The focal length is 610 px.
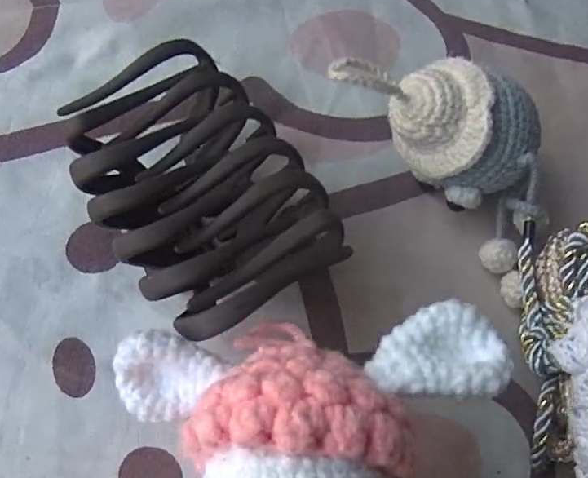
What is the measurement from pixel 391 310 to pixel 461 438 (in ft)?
0.175

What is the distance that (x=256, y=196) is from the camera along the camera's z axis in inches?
6.90

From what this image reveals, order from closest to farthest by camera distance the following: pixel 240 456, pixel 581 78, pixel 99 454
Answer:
pixel 240 456 < pixel 99 454 < pixel 581 78

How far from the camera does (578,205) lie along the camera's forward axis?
0.842ft

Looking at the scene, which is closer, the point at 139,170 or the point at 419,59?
the point at 139,170

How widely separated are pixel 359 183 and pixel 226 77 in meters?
0.069

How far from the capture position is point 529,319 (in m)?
0.211

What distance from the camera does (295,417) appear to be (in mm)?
124

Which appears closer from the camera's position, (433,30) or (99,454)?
(99,454)

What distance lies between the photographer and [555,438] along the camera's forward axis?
0.632 feet

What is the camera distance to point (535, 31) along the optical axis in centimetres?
29.7

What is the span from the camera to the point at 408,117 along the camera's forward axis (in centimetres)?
20.4

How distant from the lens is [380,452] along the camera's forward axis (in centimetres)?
12.4

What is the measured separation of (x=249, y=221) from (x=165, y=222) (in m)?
0.024

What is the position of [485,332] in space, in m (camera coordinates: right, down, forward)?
(0.046, 0.021, 0.142)

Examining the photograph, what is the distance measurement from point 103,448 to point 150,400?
2.17 inches

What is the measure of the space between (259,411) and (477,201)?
0.429 feet

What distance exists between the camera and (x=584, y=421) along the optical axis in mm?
136

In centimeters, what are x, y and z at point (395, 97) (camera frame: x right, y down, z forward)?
(3.4, -5.0, 20.4)

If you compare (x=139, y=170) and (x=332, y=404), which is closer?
(x=332, y=404)

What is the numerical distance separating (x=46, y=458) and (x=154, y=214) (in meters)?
0.087

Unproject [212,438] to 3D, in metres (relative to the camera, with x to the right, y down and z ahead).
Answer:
(-0.018, 0.044, 0.129)

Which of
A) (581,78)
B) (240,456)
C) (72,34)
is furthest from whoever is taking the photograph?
(581,78)
